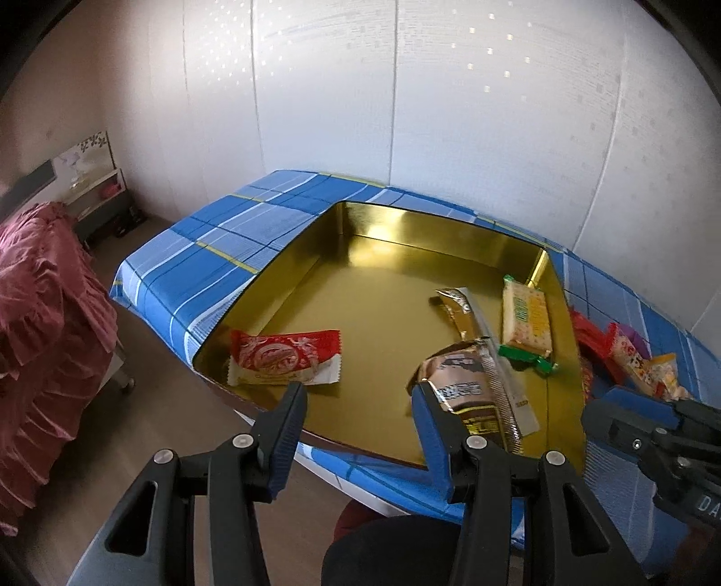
* **deeper object, the surface at (310, 376) vs the gold tray at pixel (343, 287):** the gold tray at pixel (343, 287)
* **range delta the surface at (450, 203) minus the surface at (473, 316):** 8.5 inches
* **depth reading for the surface at (184, 141):** 30.3 inches
* **range the surface at (184, 141) to the gold tray at pixel (343, 287):** 41.1 inches
* **the surface at (350, 328) observed depth:** 10.2 inches
* **the surface at (310, 376)–the surface at (425, 509) distance:** 5.1 inches
* **the surface at (243, 232) depth estimate:** 15.3 inches
